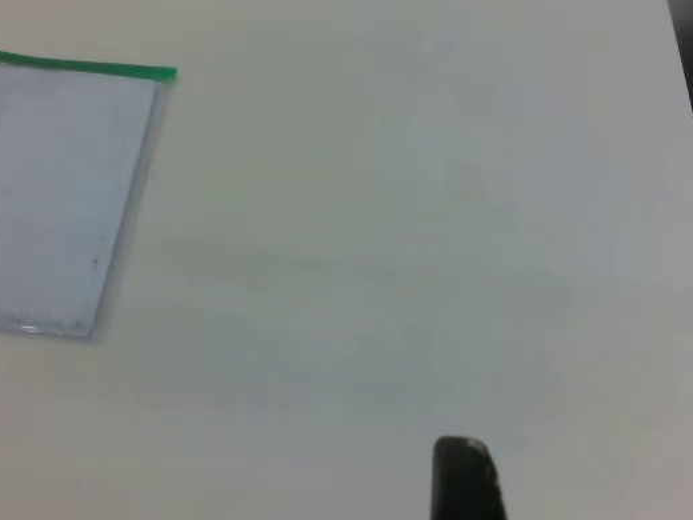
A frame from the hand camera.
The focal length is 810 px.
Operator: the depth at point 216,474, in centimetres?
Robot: 47 cm or so.
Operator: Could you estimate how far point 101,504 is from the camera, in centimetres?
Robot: It's about 46 cm away.
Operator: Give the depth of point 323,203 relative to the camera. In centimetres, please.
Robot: Close to 58 cm.
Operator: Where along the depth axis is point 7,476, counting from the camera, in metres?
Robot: The depth is 0.46 m.
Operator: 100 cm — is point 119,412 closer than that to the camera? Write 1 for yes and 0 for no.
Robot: 1
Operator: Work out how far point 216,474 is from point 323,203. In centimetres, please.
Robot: That's roughly 21 cm.
